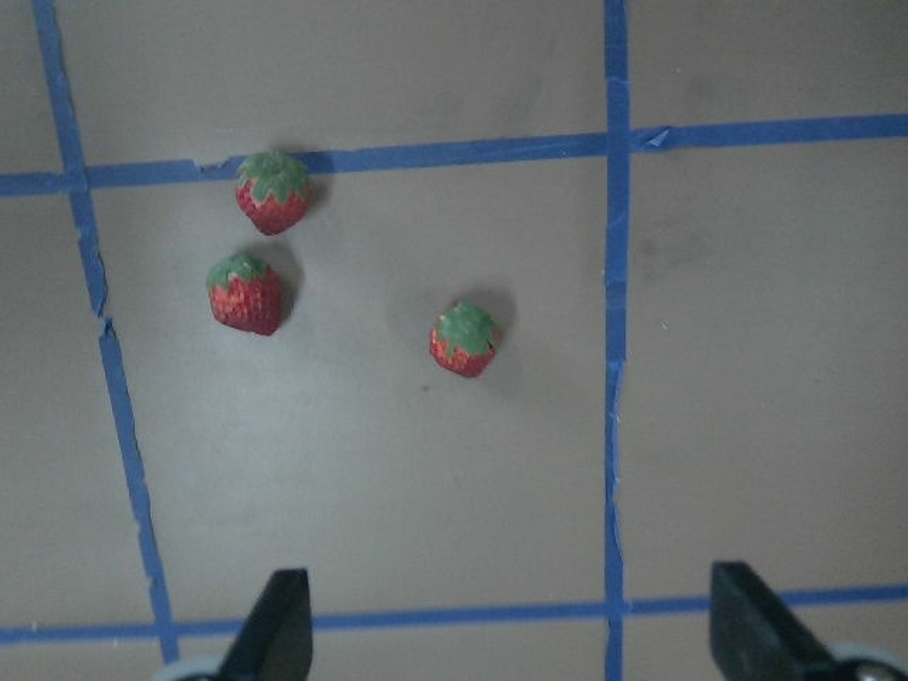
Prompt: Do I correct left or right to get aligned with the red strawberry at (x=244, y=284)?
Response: left

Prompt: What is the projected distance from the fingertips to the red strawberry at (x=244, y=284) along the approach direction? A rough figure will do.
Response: The red strawberry at (x=244, y=284) is 5 inches ahead.

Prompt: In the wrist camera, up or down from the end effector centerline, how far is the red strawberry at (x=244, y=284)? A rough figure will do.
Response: Go 3 inches up.

